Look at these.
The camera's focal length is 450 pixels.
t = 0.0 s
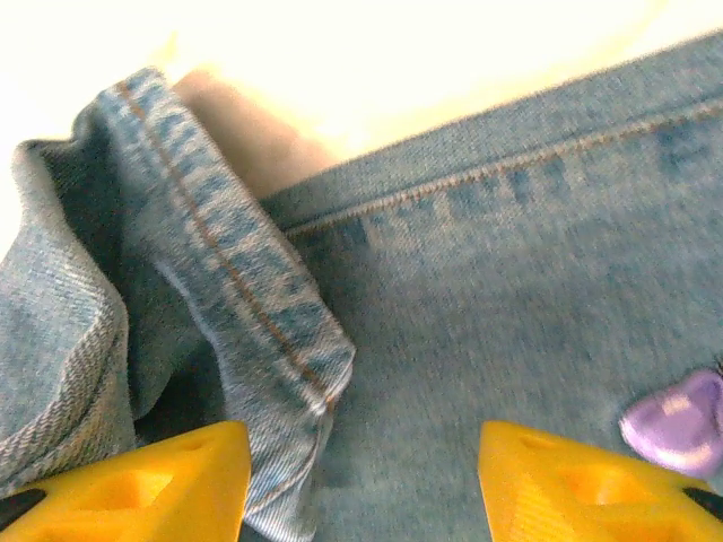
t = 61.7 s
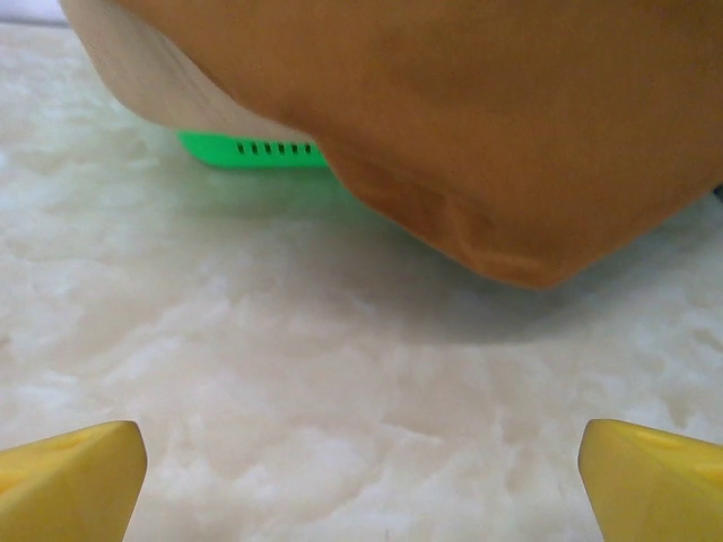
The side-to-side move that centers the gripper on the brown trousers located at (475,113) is 0.032m right.
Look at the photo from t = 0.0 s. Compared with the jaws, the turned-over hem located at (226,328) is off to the left.
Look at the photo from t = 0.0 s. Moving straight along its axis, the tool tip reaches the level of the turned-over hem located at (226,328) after 0.037m.
